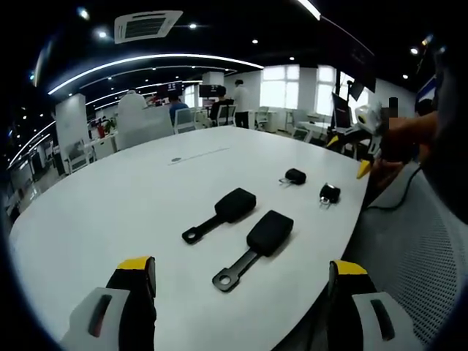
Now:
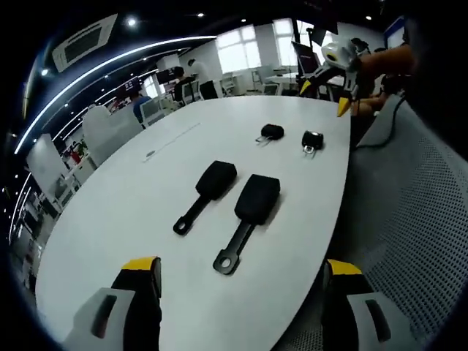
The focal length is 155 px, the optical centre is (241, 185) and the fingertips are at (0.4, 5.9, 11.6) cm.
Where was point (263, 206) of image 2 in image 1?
[274, 240]
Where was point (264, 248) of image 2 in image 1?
[265, 277]
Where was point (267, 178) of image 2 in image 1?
[283, 216]
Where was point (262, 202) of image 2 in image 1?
[273, 236]
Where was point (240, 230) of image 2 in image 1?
[247, 256]
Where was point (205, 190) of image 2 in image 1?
[222, 211]
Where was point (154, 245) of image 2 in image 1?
[157, 246]
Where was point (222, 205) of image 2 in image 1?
[235, 229]
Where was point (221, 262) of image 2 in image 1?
[221, 278]
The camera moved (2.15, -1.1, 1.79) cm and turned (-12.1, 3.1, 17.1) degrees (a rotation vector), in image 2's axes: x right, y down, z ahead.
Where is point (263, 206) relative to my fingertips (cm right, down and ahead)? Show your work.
Match in image 1: (274, 240)
Lens distortion: too large to triangulate
Depth by eye ≈ 21.0 cm
Right of the camera = (x - centre x) × depth / focal length = (263 - 241) × 21.0 / 155 = 3.0 cm
Down from the camera = (y - centre y) × depth / focal length = (206 - 185) × 21.0 / 155 = 2.8 cm
Offset = (right, down, depth) - fingertips = (3.0, 2.8, 21.0) - (0.4, 5.9, 11.6) = (2.6, -3.1, 9.4) cm
Between the fingers? no
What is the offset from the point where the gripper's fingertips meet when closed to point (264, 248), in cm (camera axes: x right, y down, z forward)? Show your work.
Match in image 1: (265, 277)
Lens distortion: too large to triangulate
Depth by eye ≈ 19.0 cm
Right of the camera ≈ 3.1 cm
Down from the camera ≈ 8.3 cm
Offset = (right, down, depth) - fingertips = (3.1, 8.3, 19.0) - (0.4, 5.9, 11.6) = (2.7, 2.4, 7.4) cm
Between the fingers? no
